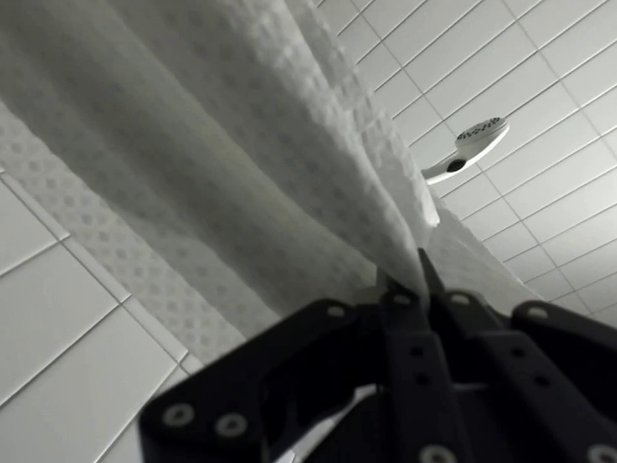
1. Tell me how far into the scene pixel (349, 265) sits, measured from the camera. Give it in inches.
About 6.5 inches
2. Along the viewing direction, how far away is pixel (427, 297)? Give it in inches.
About 5.2 inches
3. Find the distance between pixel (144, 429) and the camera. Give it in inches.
About 3.2 inches
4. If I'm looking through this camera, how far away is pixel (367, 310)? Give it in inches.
About 5.1 inches
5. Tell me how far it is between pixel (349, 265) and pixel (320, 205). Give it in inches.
About 1.3 inches
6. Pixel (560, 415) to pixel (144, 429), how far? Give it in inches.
About 2.8 inches
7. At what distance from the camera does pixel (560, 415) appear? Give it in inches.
About 3.0 inches
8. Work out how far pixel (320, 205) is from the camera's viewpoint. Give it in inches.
About 5.5 inches
